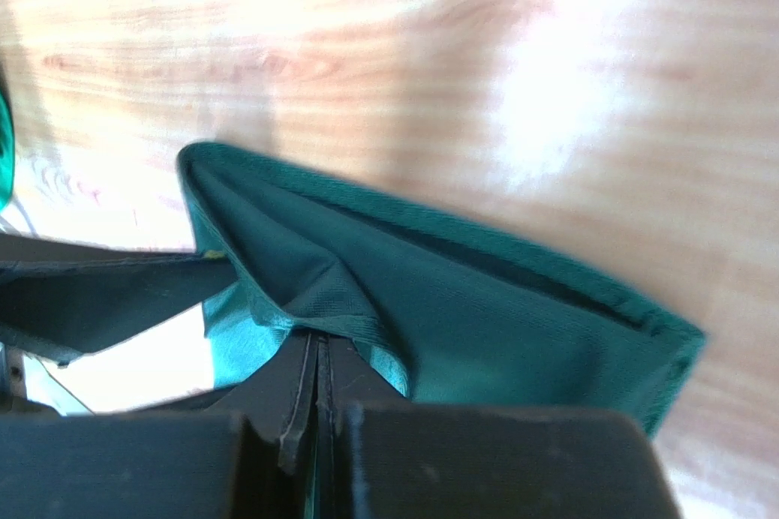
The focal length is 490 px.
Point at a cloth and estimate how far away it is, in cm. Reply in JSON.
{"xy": [482, 319], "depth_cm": 11.8}
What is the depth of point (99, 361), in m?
0.406
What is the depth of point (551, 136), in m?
0.093
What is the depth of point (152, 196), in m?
0.215
